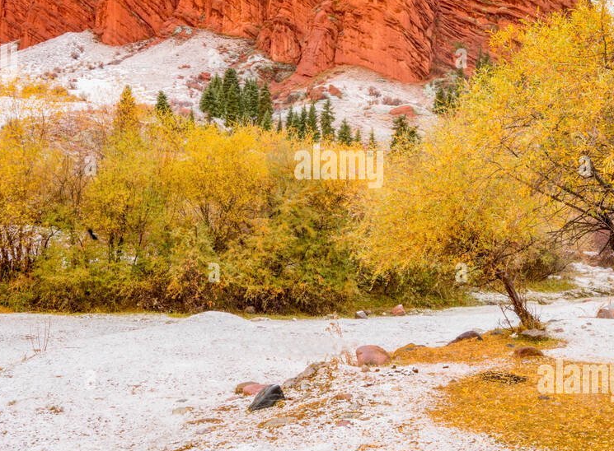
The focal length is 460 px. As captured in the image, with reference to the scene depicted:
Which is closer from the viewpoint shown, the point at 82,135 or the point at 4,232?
the point at 4,232

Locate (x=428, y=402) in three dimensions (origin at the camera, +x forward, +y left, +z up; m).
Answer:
(7.01, -1.89, -2.70)

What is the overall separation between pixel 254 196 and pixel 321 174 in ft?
9.50

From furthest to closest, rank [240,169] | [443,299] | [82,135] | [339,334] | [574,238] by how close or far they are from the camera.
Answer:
[82,135] > [443,299] > [240,169] > [339,334] > [574,238]

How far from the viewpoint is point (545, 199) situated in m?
7.33

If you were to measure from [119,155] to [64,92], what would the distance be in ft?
13.9

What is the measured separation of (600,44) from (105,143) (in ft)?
61.9

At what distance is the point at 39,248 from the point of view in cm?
1849

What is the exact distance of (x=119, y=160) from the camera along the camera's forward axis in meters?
18.0

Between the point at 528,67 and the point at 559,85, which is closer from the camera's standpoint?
the point at 559,85

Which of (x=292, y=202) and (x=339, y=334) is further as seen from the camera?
(x=292, y=202)

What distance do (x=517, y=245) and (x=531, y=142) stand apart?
6755 millimetres

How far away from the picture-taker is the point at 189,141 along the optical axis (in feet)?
60.6

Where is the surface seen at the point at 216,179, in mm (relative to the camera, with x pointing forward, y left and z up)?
(18317, 3523, 1857)

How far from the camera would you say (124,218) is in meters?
18.2

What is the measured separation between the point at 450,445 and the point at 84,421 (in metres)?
5.65

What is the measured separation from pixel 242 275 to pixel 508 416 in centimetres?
1297

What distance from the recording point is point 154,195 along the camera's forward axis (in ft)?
60.4

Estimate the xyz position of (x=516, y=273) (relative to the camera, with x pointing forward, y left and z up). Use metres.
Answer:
(17.18, -8.13, -1.84)

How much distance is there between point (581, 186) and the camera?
5976 mm

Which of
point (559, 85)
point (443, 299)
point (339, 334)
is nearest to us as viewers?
point (559, 85)

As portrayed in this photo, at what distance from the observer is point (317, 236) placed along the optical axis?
758 inches

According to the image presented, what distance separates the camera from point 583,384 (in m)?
7.21
